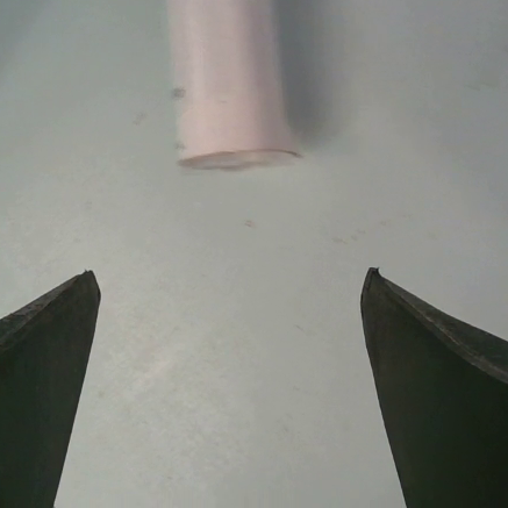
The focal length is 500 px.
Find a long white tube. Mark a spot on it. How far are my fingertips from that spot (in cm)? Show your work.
Where the fingertips would meet: pixel (227, 286), depth ≈ 14.9 cm
Long white tube: pixel (234, 130), depth ≈ 26.6 cm
Forward = object depth − fingertip depth = 26.6 − 14.9 = 11.7 cm
Right of the fingertips ≈ 0.2 cm
Down from the fingertips ≈ -6.9 cm
Total distance = √(forward² + right² + down²) = √(11.7² + 0.2² + (-6.9)²) = 13.6 cm
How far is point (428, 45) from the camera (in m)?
0.305
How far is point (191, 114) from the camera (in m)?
0.274
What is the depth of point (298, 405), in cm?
32.8
